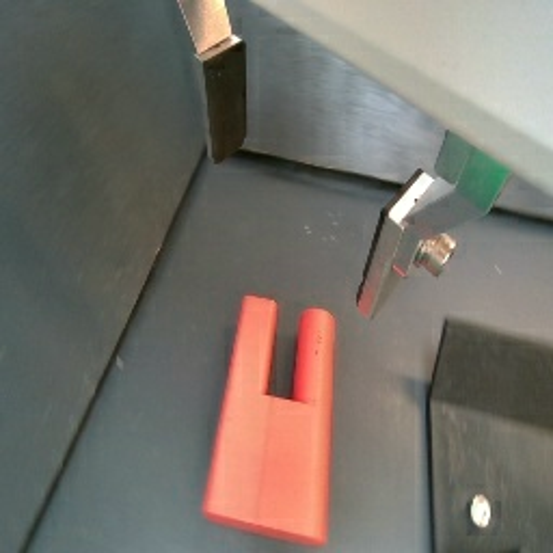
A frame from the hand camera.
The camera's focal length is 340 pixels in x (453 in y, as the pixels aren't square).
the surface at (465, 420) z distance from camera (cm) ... 20.7
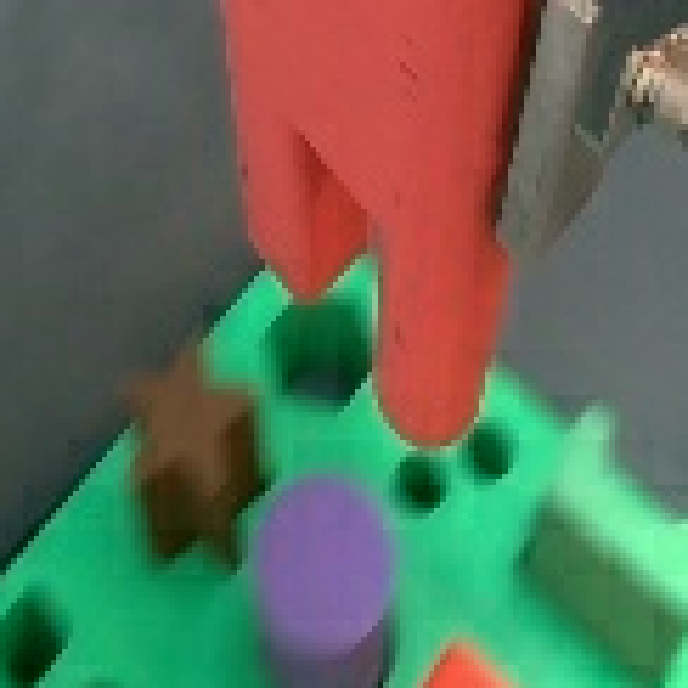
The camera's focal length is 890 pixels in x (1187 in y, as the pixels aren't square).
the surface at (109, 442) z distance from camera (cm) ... 43.5
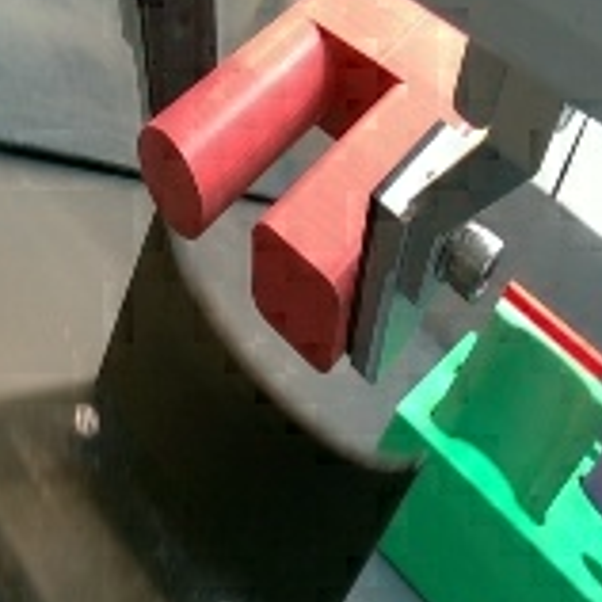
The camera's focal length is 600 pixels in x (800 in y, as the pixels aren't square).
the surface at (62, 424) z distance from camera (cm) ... 20.9
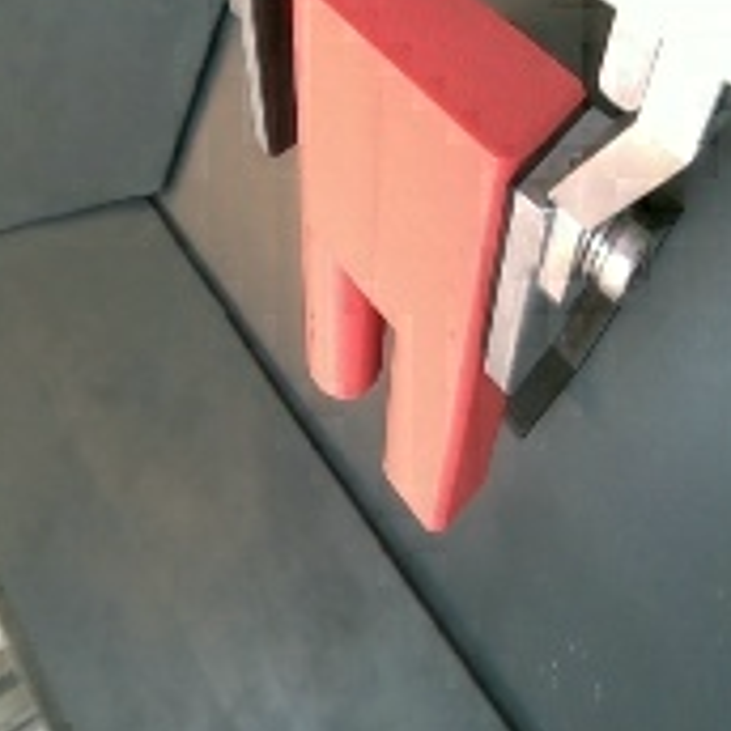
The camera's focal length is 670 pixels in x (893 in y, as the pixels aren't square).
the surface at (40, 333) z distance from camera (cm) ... 47.9
